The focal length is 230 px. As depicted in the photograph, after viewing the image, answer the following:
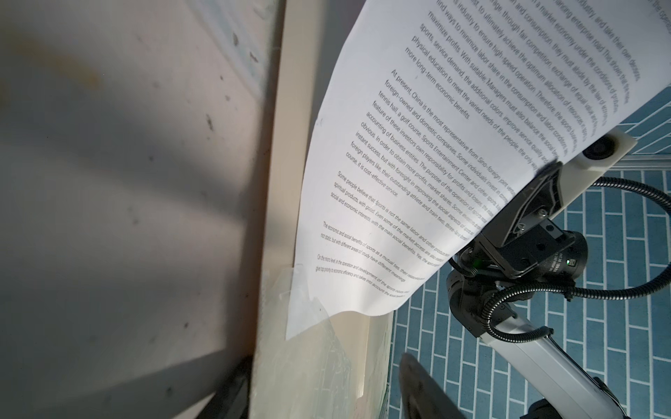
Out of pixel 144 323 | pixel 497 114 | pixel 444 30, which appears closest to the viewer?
pixel 144 323

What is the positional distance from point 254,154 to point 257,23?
1.62 inches

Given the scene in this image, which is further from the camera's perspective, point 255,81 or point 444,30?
point 444,30

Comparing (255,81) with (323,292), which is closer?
(255,81)

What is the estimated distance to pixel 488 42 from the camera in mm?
119

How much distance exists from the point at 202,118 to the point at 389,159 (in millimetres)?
100

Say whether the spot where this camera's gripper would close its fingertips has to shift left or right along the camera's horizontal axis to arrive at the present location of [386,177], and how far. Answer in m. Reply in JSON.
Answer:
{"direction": "right", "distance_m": 0.037}

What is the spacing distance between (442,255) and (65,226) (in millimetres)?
201

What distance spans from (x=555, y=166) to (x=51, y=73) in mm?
213

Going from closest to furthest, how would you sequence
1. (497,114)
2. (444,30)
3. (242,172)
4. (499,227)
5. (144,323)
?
(144,323) → (242,172) → (444,30) → (497,114) → (499,227)

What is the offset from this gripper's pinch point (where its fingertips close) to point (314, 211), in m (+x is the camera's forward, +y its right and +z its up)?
(0.033, -0.006, 0.059)

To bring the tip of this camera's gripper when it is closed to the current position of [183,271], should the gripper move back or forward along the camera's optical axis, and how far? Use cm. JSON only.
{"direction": "back", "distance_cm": 2.9}

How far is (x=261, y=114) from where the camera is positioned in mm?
87

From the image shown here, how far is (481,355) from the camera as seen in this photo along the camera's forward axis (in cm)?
69.7

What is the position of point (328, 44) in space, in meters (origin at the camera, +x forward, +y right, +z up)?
(0.125, 0.001, 0.091)

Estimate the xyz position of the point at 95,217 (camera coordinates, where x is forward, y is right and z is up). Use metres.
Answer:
(0.047, -0.046, 0.002)

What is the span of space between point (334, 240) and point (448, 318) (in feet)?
2.507

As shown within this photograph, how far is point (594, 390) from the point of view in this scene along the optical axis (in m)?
0.282

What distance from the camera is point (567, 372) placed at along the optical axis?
0.287 metres

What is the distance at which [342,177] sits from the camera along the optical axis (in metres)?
0.131

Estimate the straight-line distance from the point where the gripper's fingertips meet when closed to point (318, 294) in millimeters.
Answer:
57

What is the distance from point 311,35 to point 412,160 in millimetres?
80

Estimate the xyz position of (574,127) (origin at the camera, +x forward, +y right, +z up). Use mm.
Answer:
(141, 149, 56)

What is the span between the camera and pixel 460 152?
0.141 meters

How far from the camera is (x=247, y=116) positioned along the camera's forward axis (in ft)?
0.266

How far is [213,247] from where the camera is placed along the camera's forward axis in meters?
0.074
